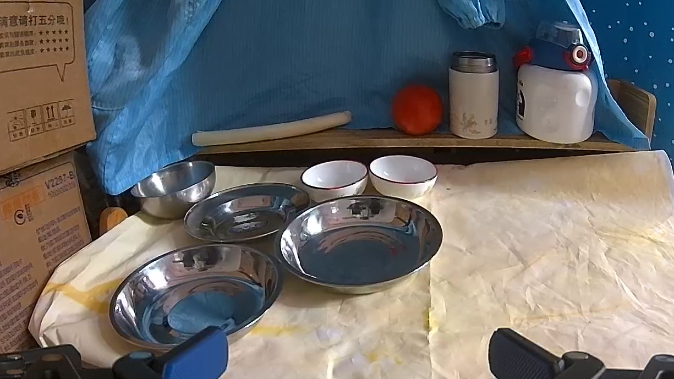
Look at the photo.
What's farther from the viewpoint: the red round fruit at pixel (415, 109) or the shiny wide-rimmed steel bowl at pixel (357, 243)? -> The red round fruit sits farther back.
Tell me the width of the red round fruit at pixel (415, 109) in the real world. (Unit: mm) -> I'd say 69 millimetres.
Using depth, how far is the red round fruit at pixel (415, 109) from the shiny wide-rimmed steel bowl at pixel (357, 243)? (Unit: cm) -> My estimate is 20.6 centimetres.
